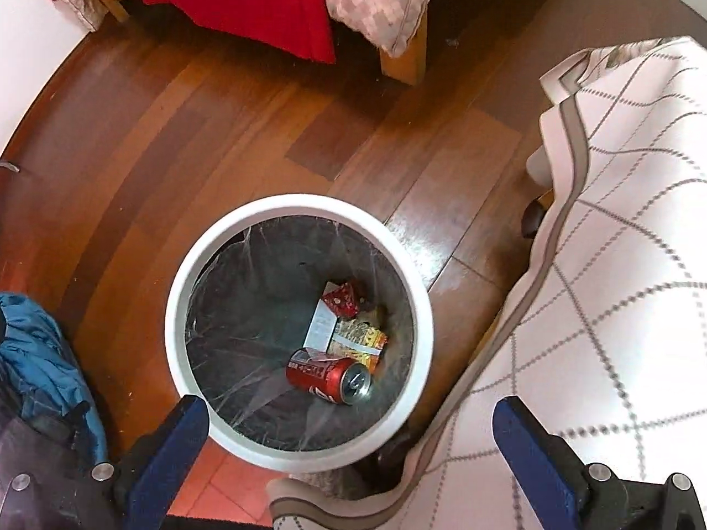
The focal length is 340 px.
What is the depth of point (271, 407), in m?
0.37
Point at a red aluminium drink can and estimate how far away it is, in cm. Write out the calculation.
Pixel: (330, 379)
Opposite edges: (322, 398), (333, 355)
Span in pixels = sqrt((333 - 322)^2 + (398 - 355)^2) = 44 px
Actual span: about 5.6 cm
Depth = focal length * actual span / span in pixels = 340 * 5.6 / 44 = 43.3 cm
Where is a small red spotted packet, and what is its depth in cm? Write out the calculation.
Pixel: (343, 297)
Opposite edges: (339, 283), (342, 318)
Span in pixels = sqrt((342 - 339)^2 + (318 - 283)^2) = 35 px
Actual span: about 5.2 cm
Depth = focal length * actual span / span in pixels = 340 * 5.2 / 35 = 50.5 cm
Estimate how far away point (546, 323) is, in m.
0.19
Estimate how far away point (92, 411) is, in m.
0.52
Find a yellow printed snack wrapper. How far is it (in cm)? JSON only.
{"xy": [360, 340], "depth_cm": 47.2}
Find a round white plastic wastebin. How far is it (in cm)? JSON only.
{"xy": [176, 334], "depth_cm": 29.9}
